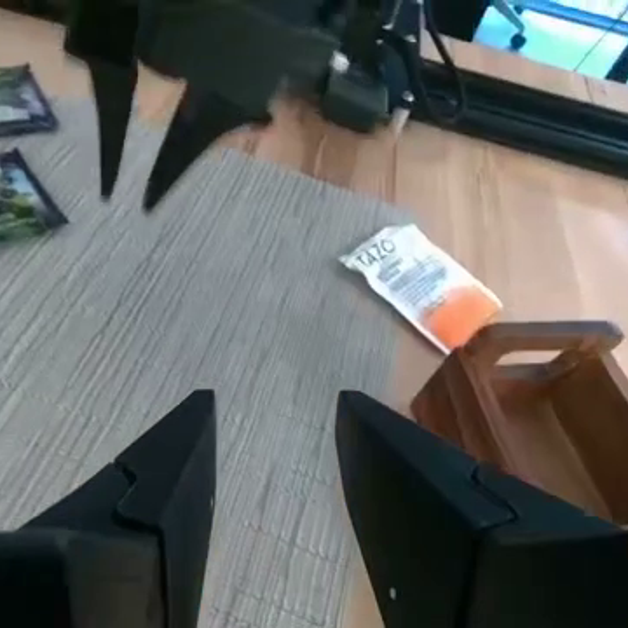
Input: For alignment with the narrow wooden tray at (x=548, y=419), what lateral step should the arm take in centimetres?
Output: Roughly 14.5 cm right for the narrow wooden tray at (x=548, y=419).
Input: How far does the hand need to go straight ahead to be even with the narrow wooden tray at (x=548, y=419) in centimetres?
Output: Around 14.6 cm to go.
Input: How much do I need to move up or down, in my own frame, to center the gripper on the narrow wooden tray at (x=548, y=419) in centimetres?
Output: Approximately 8.9 cm down.
